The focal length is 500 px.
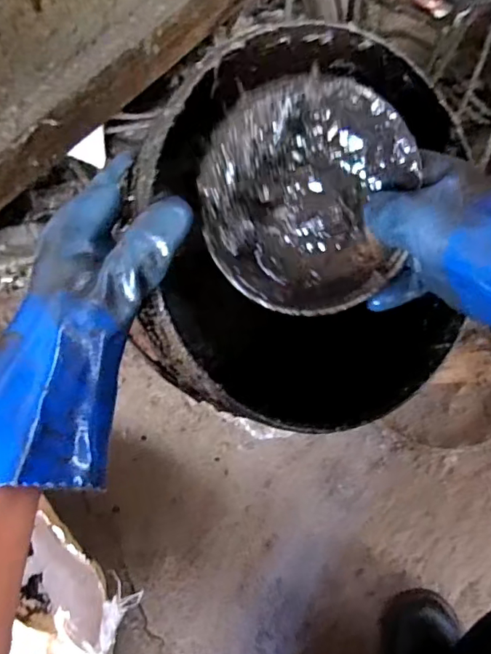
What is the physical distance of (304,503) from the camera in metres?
0.674

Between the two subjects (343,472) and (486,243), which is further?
(343,472)

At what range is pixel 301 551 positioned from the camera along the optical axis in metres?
0.648

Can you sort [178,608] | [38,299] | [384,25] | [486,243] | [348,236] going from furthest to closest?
1. [384,25]
2. [178,608]
3. [348,236]
4. [38,299]
5. [486,243]

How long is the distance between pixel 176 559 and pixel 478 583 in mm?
413

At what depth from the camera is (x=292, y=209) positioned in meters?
0.394

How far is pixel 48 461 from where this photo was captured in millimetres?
287

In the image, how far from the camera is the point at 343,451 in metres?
0.701

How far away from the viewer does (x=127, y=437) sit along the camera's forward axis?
2.362 feet

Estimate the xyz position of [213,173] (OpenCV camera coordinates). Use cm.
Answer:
(-2.0, -9.7, 35.4)

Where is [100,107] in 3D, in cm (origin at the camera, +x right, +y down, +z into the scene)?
(-22.0, -32.8, 85.9)

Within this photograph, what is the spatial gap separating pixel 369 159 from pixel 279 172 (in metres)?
0.064

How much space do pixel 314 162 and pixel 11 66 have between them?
553mm

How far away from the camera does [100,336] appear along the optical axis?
32.2 centimetres

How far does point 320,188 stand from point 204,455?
445 mm

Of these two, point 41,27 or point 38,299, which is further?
point 41,27

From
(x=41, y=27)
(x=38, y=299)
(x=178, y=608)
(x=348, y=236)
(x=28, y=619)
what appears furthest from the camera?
(x=41, y=27)

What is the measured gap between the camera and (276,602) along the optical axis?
61.8 cm

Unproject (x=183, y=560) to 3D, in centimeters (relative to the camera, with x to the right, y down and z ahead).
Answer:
(-8.4, 31.7, 64.5)

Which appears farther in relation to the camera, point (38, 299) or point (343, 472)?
point (343, 472)

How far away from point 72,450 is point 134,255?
12.5cm

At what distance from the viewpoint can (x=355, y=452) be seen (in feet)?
2.296

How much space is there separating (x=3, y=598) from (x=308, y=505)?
0.472 meters
